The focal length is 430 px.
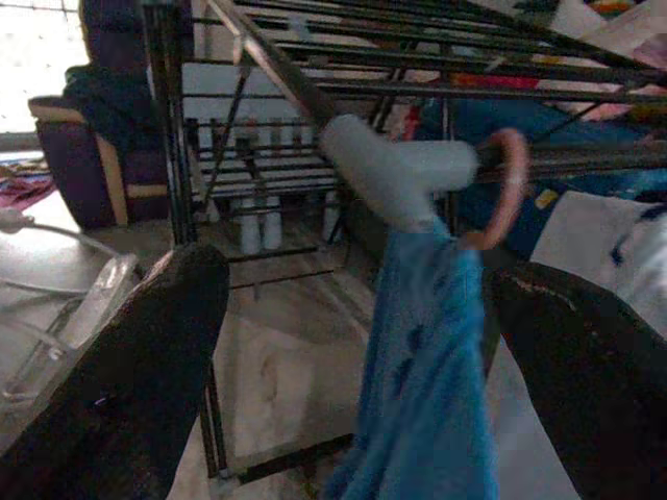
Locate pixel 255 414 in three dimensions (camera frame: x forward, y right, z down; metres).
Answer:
(0.978, -0.188, 0.381)

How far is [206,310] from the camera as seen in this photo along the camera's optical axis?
88 millimetres

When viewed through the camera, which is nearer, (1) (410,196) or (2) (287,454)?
(1) (410,196)

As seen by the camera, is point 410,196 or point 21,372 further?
point 21,372

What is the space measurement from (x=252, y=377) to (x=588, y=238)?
2.839 ft

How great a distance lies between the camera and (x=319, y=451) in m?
0.89

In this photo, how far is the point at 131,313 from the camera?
0.07 m

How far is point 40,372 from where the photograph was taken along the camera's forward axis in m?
1.00

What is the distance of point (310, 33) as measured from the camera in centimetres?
40.6

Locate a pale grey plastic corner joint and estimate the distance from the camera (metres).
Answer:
(391, 171), 0.162 metres

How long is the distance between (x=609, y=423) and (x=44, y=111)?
5.177 feet

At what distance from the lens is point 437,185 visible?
0.18 meters

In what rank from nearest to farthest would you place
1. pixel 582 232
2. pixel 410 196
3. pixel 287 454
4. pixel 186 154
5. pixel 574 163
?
pixel 410 196
pixel 574 163
pixel 582 232
pixel 186 154
pixel 287 454

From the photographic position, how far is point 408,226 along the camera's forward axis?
0.504 feet

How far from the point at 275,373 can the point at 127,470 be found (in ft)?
3.49

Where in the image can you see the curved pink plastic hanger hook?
[515,175]

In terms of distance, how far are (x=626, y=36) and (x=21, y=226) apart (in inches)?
57.02

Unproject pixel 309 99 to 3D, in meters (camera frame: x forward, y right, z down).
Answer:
(0.217, -0.015, -0.077)

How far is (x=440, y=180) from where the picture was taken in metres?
0.18
